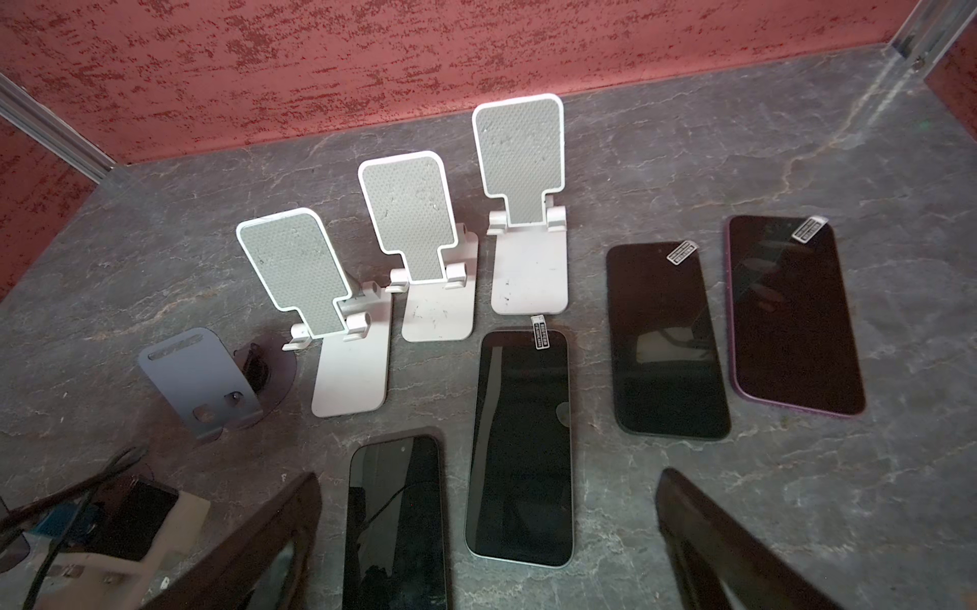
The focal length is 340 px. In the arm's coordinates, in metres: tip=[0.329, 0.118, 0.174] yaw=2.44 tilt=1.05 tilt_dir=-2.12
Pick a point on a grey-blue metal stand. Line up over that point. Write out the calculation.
Grey-blue metal stand: pixel (201, 380)
Going straight down, the gripper lands at: (538, 512)
Error right in the image ≈ -0.246 m
Error up in the image ≈ 0.083 m
Image right, in the arm's axes = (cos(yaw), sin(yaw)) = (cos(2.44), sin(2.44)) = (-0.764, 0.645)
Image up, in the arm's axes = (-sin(yaw), cos(yaw)) = (-0.645, -0.764)
Move = error right × image right + error up × image up = -0.246 × (-0.764, 0.645) + 0.083 × (-0.645, -0.764) = (0.134, -0.222) m
New position = tip + move = (0.329, 0.118) + (0.134, -0.222) = (0.463, -0.104) m
Length of the move = √(0.134² + (-0.222)²) = 0.259 m
Lined up to begin with (within 0.02 m)? 0.259 ≥ 0.02, so no
